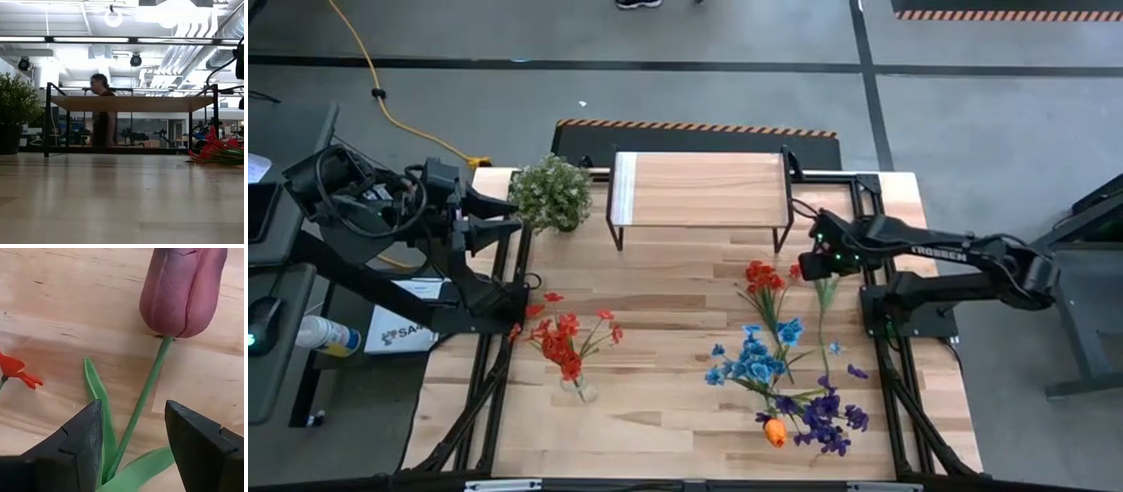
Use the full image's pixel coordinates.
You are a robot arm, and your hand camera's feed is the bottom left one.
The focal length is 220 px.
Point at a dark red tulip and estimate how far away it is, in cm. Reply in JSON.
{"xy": [183, 289], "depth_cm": 9.1}
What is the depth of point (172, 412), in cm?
9.2
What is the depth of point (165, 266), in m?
0.090
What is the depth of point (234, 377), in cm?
12.7
